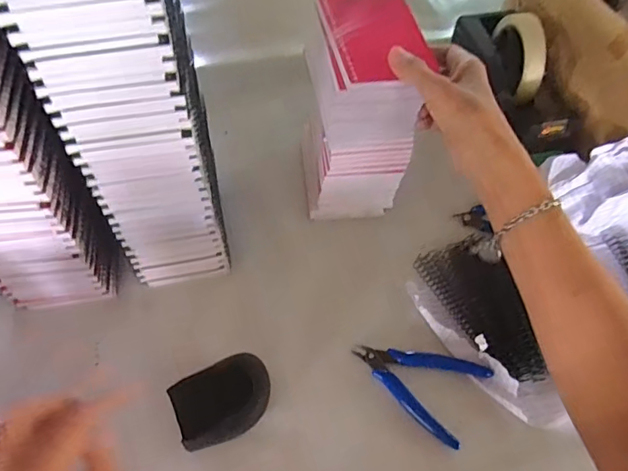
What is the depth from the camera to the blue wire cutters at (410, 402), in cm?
45.7
